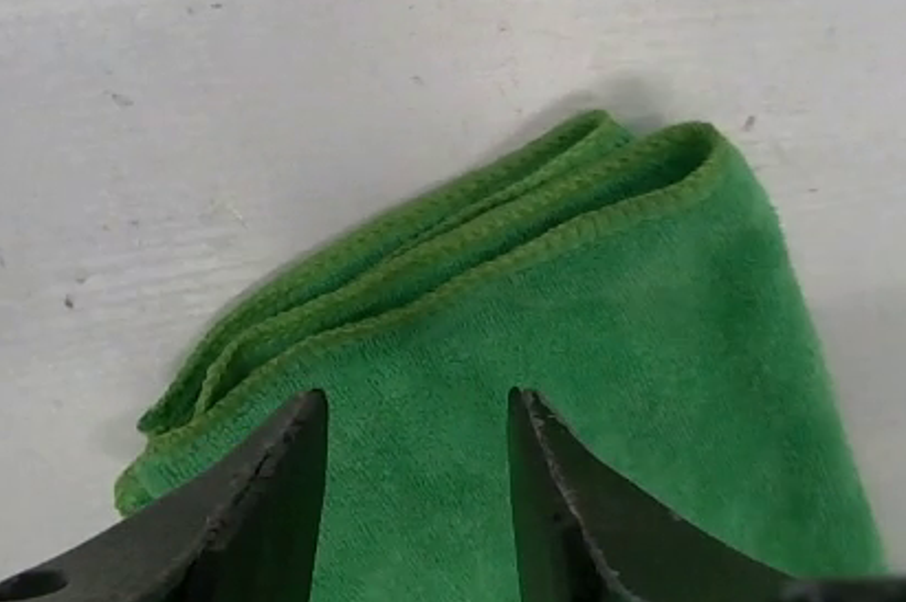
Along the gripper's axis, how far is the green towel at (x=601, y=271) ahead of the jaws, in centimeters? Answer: 4.1 centimeters
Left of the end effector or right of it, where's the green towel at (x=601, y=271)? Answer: right
